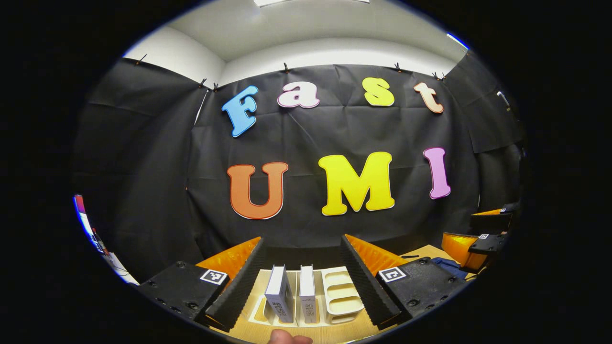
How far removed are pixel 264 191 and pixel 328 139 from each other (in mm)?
358

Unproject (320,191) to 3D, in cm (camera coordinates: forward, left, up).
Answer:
(59.0, -6.5, -8.7)

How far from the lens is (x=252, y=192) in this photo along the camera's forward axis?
0.619 m

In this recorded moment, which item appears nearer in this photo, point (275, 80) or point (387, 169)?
point (387, 169)

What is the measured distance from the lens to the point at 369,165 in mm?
570

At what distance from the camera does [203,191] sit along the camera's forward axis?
0.621 metres

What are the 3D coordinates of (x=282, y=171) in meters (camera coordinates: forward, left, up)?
(0.618, 0.086, 0.002)

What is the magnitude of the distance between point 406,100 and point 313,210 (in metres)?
0.793

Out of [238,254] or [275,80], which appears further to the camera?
[275,80]

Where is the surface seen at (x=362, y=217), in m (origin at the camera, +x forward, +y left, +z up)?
(0.557, -0.238, -0.207)

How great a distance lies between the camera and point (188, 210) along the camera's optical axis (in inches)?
23.26

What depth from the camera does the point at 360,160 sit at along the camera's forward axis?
0.579m

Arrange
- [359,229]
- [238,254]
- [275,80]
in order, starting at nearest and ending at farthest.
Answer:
1. [238,254]
2. [359,229]
3. [275,80]

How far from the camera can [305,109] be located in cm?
64.0

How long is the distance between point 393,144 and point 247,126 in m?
0.672

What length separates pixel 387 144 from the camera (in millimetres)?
572

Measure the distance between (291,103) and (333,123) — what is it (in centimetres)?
22.8

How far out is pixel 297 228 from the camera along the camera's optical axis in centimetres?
58.0

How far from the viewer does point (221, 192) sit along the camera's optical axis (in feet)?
2.061

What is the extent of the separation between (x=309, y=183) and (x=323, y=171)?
0.078m

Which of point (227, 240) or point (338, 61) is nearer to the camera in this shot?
point (227, 240)

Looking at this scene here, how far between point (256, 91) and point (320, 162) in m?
0.575

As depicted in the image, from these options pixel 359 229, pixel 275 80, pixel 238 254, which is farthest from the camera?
pixel 275 80
